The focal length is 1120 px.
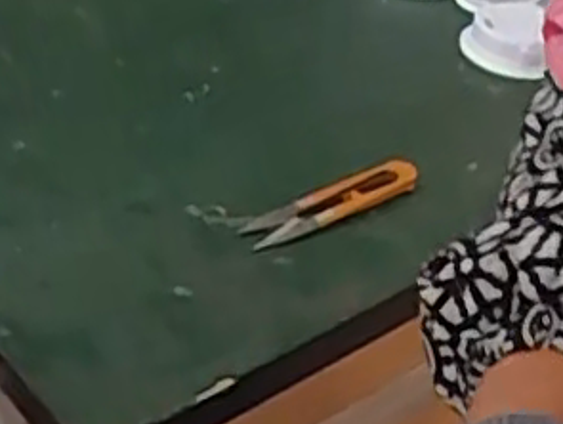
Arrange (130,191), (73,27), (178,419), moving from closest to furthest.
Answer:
(178,419) < (130,191) < (73,27)

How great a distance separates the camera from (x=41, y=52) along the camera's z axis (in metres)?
0.688

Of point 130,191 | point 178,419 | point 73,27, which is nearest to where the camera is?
point 178,419

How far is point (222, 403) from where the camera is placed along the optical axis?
0.491 m

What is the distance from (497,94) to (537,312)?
0.432 metres

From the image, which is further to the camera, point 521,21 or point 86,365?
point 521,21

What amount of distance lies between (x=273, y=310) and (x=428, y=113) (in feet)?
0.929

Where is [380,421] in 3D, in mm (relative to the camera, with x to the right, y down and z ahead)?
(107, 224, 1207)

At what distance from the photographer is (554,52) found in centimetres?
39.5

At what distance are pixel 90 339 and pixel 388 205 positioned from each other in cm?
18.0

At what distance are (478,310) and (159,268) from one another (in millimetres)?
253

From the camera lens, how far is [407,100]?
2.512 ft

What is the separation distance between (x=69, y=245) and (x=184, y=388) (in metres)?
0.107

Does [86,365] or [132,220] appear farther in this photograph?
[132,220]

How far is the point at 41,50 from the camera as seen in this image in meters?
0.687

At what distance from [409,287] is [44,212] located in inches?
7.24

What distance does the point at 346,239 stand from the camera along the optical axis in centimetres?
57.3

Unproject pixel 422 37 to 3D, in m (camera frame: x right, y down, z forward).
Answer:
(0.102, -0.126, 0.803)

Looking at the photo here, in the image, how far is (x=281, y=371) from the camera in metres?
0.507

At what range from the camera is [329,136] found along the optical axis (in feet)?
2.396

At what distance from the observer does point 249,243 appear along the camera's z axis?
0.564 m

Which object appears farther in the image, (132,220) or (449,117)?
(449,117)

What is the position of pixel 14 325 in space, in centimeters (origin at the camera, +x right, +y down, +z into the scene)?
(-11.5, 4.9, 50.1)
